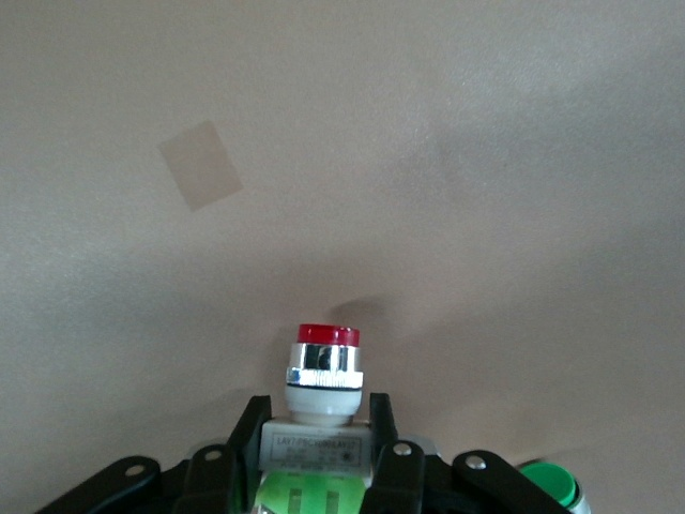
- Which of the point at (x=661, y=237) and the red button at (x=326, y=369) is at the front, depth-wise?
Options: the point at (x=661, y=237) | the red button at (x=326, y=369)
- the red button at (x=326, y=369)
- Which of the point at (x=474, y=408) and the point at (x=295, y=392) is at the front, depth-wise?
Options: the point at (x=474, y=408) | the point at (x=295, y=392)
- the point at (x=295, y=392)
